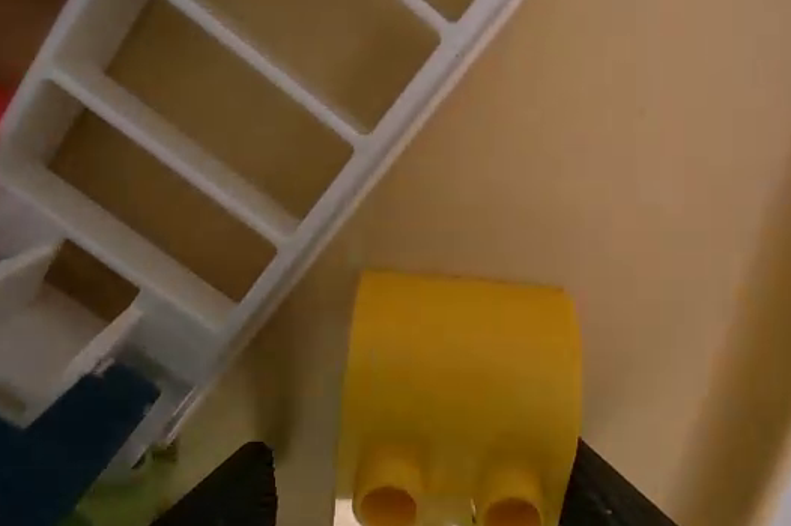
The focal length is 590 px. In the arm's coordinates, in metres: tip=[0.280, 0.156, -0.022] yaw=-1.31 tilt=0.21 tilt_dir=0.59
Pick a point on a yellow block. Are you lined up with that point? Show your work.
Yellow block: at (466, 359)
Spot straight below the gripper: (411, 471)
Error right in the picture ~ 0.008 m
Error up in the picture ~ 0.025 m
Picture right, in the arm's axes = (cos(yaw), sin(yaw)) = (cos(-1.31), sin(-1.31)) = (0.258, -0.966)
Picture up, in the arm's axes = (-sin(yaw), cos(yaw)) = (0.966, 0.258)
Move = error right * picture right + error up * picture up = 0.008 * (0.258, -0.966) + 0.025 * (0.966, 0.258) = (0.026, -0.001) m
New position = tip + move = (0.280, 0.156) + (0.026, -0.001) = (0.306, 0.155) m
Length of the move = sqrt(0.026**2 + (-0.001)**2) = 0.026 m
Lined up (within 0.02 m)? 0.026 >= 0.02, so no
